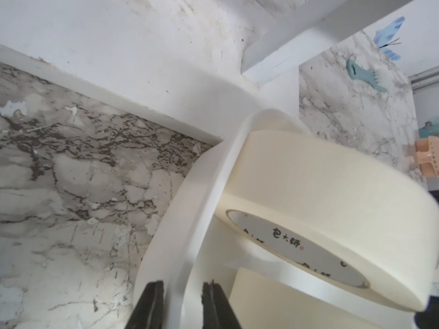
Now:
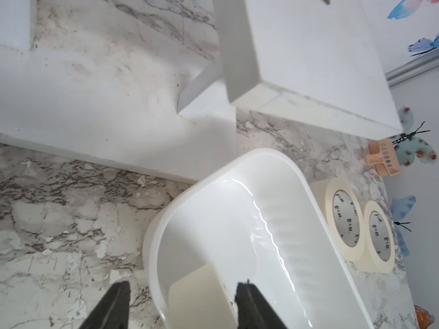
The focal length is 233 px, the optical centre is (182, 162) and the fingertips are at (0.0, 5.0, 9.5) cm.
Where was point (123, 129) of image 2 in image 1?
[184, 82]
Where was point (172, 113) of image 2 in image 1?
[236, 72]
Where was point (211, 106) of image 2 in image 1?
[278, 70]
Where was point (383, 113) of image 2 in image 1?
out of view
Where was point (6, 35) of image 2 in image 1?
out of view
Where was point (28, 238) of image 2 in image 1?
[71, 202]
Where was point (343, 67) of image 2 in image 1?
out of view
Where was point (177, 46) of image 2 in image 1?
out of view
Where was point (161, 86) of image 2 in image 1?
[226, 37]
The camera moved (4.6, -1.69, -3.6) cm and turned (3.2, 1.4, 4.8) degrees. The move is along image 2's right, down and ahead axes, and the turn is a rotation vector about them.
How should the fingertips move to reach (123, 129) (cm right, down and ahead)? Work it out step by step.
Same point in image 1: (184, 82)
Lens distortion: small
Without the rotation = (184, 82) rotated by (-3.2, -1.4, -4.8) degrees = (172, 97)
Disparity in x = 172 - 123 = 49 px
Pixels from centre = 172 - 182 = -10 px
Depth = (focal length * move right - pixels from centre * move ahead) / disparity = (233 * 4.6 - (-10) * (-3.6)) / 49 = (1071.8 - 36) / 49 = 1035.8 / 49 = 21.1 cm
Right of the camera ≈ -5.3 cm
Down from the camera ≈ -2.8 cm
Offset = (right, down, depth) - fingertips = (-5.3, -2.8, 21.1) - (0.0, 5.0, 9.5) = (-5.3, -7.8, 11.6) cm
Between the fingers? no
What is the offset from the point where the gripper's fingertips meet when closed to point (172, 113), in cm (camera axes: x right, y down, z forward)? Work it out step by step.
Same point in image 1: (236, 72)
Lens distortion: small
Without the rotation = (236, 72) rotated by (-3.2, -1.4, -4.8) degrees = (222, 83)
Disparity in x = 222 - 172 = 50 px
Pixels from centre = 222 - 182 = 40 px
Depth = (focal length * move right - pixels from centre * move ahead) / disparity = (233 * 4.6 - 40 * (-3.6)) / 50 = (1071.8 - (-144)) / 50 = 1215.8 / 50 = 24.3 cm
Right of the camera ≈ -1.0 cm
Down from the camera ≈ -4.8 cm
Offset = (right, down, depth) - fingertips = (-1.0, -4.8, 24.3) - (0.0, 5.0, 9.5) = (-1.0, -9.8, 14.8) cm
Between the fingers? no
